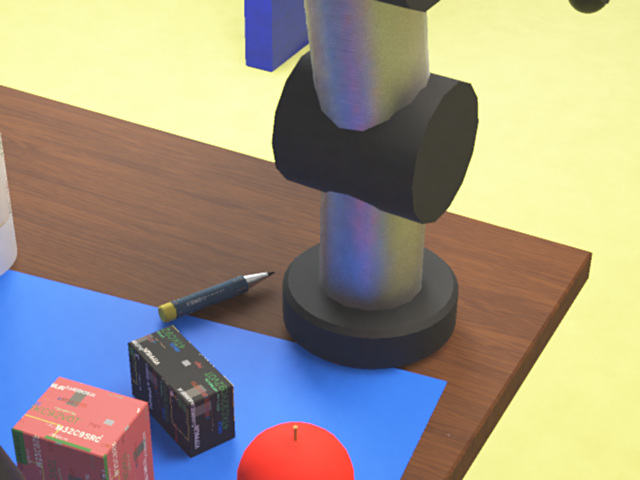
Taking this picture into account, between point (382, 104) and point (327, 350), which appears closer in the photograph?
point (382, 104)

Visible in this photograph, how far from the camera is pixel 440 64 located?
2.93m

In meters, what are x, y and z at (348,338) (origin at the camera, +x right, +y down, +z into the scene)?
(0.020, 0.069, 0.900)

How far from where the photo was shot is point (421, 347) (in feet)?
3.00

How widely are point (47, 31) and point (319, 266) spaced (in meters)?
2.27

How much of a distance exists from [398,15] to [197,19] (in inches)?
94.51

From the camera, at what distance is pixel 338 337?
90.2cm

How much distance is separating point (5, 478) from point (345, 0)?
0.34 m

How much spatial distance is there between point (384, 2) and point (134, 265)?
1.207 ft

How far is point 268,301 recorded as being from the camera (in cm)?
98.5

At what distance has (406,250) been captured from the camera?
0.90m

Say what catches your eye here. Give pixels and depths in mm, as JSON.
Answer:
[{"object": "box", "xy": [182, 390], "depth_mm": 825}]

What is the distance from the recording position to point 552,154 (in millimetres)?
2594

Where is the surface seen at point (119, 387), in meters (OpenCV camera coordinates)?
(-0.139, 0.103, 0.898)

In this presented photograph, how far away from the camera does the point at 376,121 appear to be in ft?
2.71

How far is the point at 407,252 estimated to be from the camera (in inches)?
35.43

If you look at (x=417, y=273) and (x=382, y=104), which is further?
(x=417, y=273)
